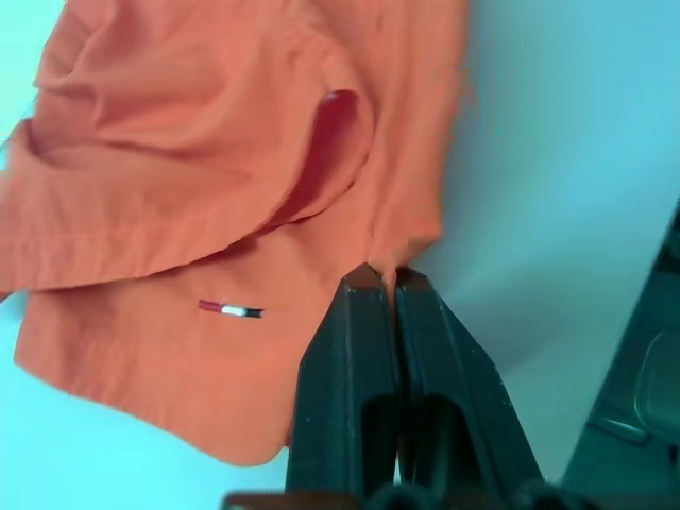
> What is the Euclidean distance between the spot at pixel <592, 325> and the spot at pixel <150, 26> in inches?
9.0
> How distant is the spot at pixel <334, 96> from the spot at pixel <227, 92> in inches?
2.0
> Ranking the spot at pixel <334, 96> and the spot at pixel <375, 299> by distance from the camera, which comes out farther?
spot at pixel <334, 96>
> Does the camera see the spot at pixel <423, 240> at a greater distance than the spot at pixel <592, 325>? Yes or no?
No
